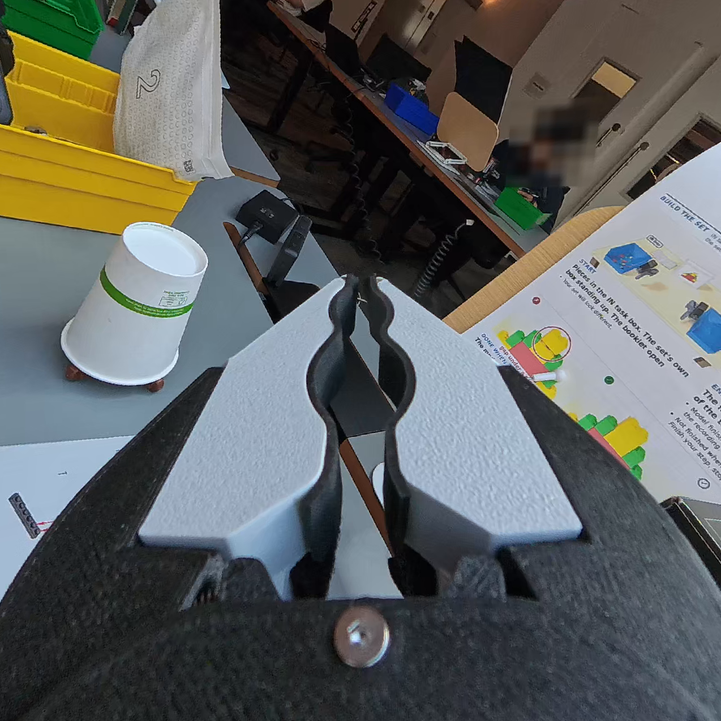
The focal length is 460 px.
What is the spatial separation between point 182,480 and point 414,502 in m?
0.04

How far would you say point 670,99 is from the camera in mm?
3694

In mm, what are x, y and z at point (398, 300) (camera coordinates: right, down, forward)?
(10, -16, 117)

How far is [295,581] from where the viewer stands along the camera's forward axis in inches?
14.40

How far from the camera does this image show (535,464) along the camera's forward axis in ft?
0.25

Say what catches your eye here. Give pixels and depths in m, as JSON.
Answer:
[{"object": "white paper bag", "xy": [172, 93], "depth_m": 0.470}, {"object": "upturned paper cup", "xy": [137, 305], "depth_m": 0.333}]

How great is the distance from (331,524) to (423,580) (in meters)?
0.37

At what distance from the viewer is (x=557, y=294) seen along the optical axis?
378mm

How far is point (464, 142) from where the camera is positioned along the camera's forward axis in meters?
2.02

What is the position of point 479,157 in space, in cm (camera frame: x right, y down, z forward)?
(54.7, -93.6, 198.3)

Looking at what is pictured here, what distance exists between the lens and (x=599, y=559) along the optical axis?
0.06 meters

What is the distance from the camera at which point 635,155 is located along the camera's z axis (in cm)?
389.6

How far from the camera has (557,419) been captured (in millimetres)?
84
